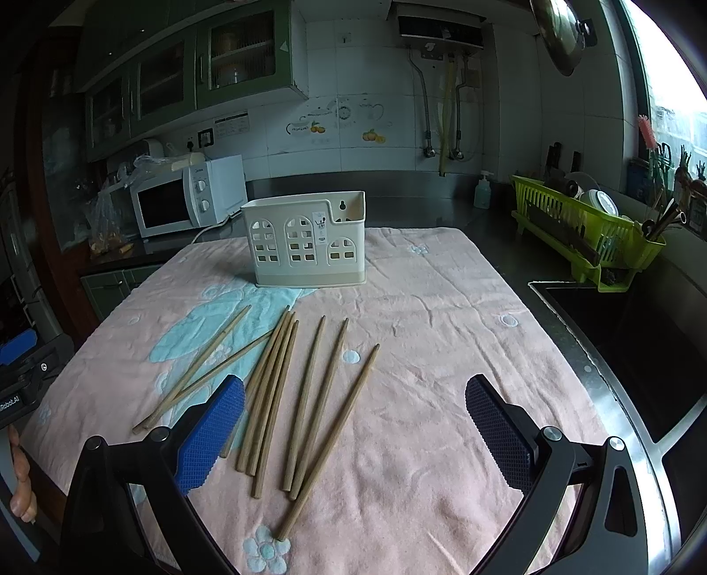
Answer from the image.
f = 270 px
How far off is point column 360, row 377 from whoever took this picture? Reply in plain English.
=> Around 28 cm.
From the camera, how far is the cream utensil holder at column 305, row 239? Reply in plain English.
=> It's roughly 41 cm from the lens.
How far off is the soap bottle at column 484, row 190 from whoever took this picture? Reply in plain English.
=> About 95 cm.
